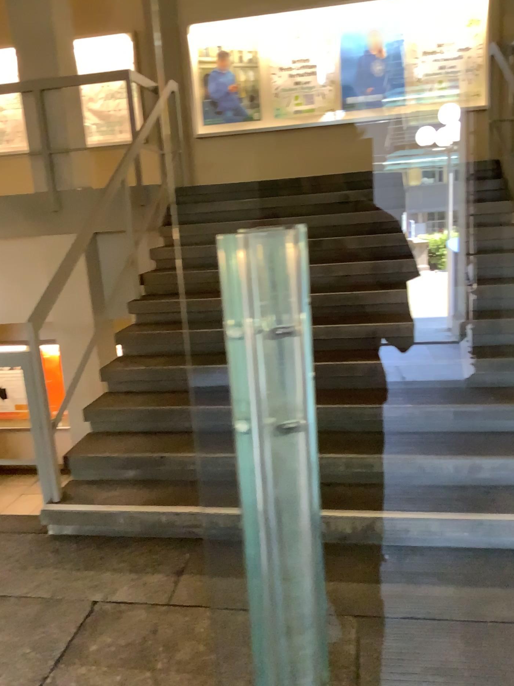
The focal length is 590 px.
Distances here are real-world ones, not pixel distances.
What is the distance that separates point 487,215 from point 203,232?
220cm

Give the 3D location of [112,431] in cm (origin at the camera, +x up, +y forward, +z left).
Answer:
(-52, 344, 85)

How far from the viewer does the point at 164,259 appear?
4.54 m

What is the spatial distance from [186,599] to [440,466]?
1358mm

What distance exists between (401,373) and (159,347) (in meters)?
1.55

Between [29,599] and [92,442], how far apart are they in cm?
99

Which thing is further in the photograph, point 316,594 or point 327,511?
point 327,511

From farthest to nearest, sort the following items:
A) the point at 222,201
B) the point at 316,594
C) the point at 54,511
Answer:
the point at 222,201
the point at 54,511
the point at 316,594

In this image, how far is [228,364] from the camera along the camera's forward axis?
47.6 inches

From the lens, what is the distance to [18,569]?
2.72 meters

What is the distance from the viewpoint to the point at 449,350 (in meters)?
3.47

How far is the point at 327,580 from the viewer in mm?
2427

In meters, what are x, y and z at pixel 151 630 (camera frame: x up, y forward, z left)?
(-1.10, 2.27, 0.41)

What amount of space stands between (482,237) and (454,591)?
2690mm

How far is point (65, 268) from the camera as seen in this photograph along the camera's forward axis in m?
3.14

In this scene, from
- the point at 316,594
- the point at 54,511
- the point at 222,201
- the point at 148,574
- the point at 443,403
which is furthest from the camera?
the point at 222,201

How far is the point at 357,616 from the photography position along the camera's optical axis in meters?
2.26

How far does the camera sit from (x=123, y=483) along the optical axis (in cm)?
319

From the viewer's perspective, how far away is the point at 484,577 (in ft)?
8.04

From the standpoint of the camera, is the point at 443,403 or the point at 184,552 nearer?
the point at 184,552

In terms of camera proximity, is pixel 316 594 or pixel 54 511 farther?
pixel 54 511

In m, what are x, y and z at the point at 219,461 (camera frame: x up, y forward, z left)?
(-0.61, 3.03, 0.19)

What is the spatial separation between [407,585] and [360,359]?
48.5 inches
